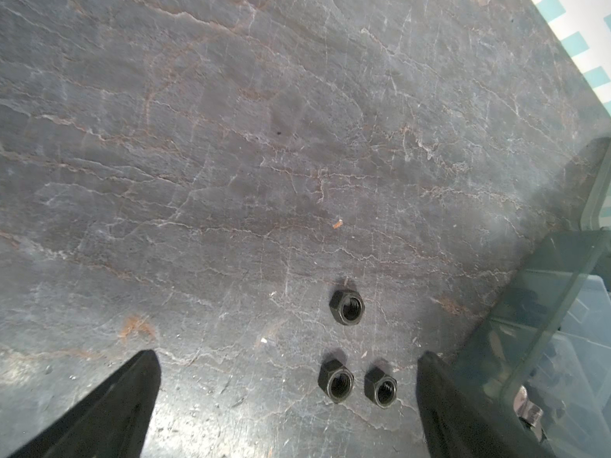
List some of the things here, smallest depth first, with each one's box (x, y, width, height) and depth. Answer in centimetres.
- dark metal hex nut: [318, 359, 36, 44]; 18.1 cm
- dark metal hex nut: [329, 290, 36, 35]; 18.7 cm
- dark metal hex nut: [364, 367, 33, 41]; 19.0 cm

